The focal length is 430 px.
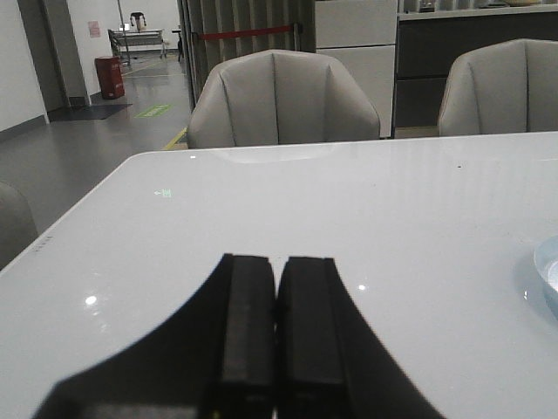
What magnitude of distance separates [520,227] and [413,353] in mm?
274

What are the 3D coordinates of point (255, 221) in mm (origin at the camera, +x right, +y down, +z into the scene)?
(-34, 42, 584)

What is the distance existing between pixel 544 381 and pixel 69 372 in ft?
1.192

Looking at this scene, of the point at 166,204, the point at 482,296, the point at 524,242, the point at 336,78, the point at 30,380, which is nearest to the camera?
the point at 30,380

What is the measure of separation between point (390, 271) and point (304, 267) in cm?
36.9

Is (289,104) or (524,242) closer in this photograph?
(524,242)

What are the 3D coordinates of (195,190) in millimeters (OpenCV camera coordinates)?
(-138, 1, 703)

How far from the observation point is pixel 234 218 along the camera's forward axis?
0.596 meters

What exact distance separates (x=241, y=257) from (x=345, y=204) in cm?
51.5

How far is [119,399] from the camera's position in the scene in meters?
0.060

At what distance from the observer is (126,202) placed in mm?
677

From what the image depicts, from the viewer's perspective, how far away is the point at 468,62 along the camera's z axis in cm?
104.4

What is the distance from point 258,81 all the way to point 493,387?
969 millimetres

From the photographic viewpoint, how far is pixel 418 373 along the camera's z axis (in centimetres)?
32.6

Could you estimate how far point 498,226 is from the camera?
0.532 metres

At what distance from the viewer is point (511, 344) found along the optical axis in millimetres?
348

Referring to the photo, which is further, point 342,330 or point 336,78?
point 336,78

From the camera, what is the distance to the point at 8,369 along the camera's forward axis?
1.158ft

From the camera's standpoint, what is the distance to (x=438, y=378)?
32.0 centimetres

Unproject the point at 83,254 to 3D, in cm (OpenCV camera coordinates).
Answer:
(-24.1, 7.8, 52.7)

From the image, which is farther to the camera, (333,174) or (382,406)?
(333,174)

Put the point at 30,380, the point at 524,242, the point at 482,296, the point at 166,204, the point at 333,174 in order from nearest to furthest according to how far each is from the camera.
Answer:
the point at 30,380 < the point at 482,296 < the point at 524,242 < the point at 166,204 < the point at 333,174

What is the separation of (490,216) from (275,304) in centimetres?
54.0
